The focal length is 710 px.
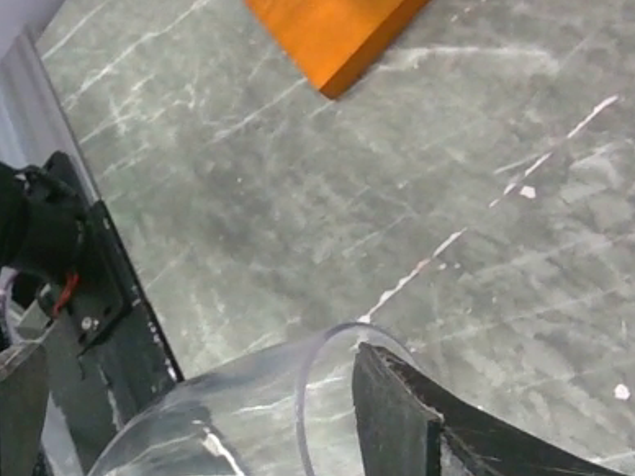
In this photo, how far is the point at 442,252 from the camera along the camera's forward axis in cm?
41.2

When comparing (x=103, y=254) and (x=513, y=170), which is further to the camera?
(x=103, y=254)

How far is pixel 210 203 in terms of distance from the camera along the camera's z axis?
527 millimetres

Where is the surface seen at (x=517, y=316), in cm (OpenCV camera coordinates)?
(10.2, 4.1, 38.0)

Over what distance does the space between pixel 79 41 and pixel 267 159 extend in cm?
30.3

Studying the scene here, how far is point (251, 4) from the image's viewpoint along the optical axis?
525mm

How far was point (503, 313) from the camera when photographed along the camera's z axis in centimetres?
38.5

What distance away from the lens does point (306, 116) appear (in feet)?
1.624

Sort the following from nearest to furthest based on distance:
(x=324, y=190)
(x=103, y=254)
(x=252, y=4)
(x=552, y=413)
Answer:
1. (x=552, y=413)
2. (x=324, y=190)
3. (x=252, y=4)
4. (x=103, y=254)

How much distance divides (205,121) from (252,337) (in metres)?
0.182

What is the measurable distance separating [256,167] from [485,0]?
0.182 m

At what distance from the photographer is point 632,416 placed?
34.0cm

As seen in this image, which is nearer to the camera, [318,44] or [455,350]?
[455,350]

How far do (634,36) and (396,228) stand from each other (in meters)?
0.156

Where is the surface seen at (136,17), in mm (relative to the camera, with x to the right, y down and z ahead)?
(-166, -202, 641)

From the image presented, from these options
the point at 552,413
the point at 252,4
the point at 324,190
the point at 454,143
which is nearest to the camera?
the point at 552,413

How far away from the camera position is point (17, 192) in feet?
1.701

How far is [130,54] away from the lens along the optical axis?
2.070 ft

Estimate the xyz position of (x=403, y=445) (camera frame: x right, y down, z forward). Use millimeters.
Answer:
(12, 31, 106)

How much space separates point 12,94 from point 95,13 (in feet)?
0.443

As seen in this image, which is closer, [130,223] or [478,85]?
[478,85]

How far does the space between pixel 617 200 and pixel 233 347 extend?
0.820ft

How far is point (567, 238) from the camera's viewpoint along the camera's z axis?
37.7 centimetres
